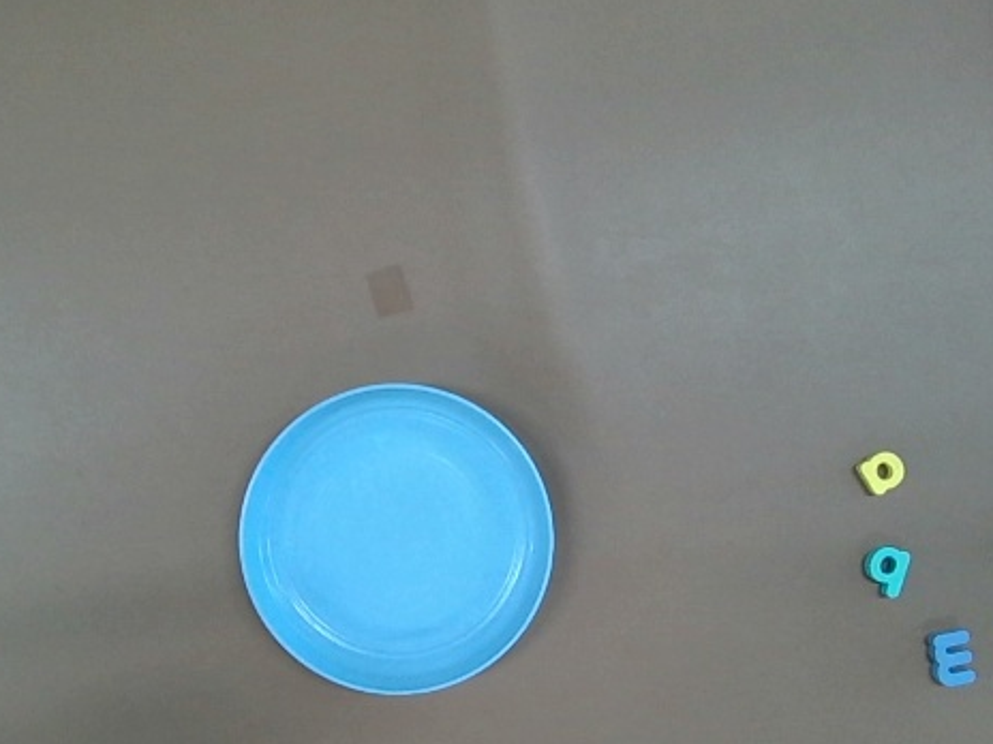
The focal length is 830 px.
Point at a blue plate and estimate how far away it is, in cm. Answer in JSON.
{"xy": [394, 539], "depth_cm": 54.1}
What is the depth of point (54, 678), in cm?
55.8
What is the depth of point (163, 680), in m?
0.56
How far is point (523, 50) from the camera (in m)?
0.52
